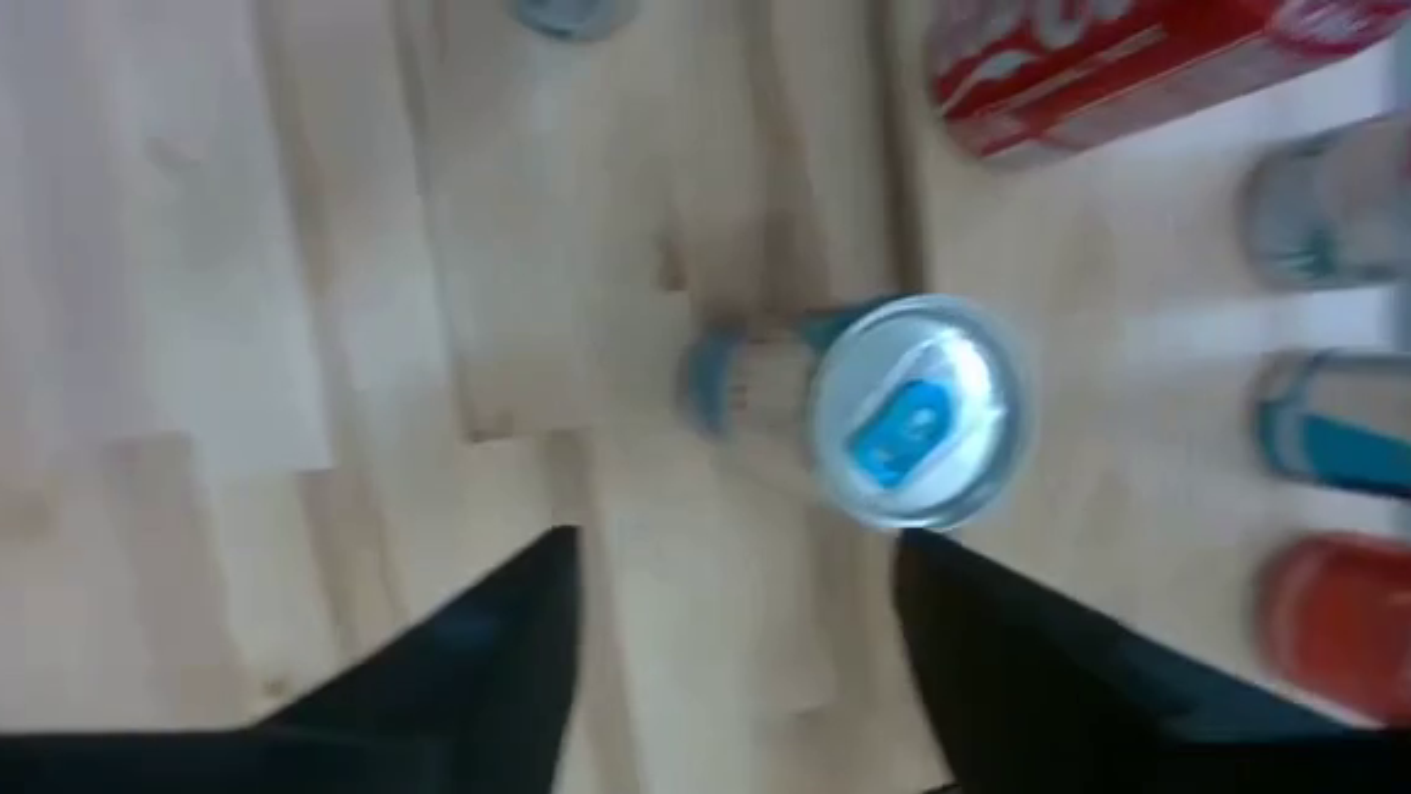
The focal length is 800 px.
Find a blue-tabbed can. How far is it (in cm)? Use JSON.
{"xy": [1358, 414], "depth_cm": 25.9}
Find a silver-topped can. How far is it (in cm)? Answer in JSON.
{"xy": [860, 399], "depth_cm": 17.0}
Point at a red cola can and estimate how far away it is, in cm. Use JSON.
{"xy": [1363, 599], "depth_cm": 26.7}
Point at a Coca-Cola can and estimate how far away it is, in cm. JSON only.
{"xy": [1065, 74], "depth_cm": 19.9}
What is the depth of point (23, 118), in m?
0.242
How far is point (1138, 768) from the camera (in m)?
0.059
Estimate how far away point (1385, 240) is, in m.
0.242
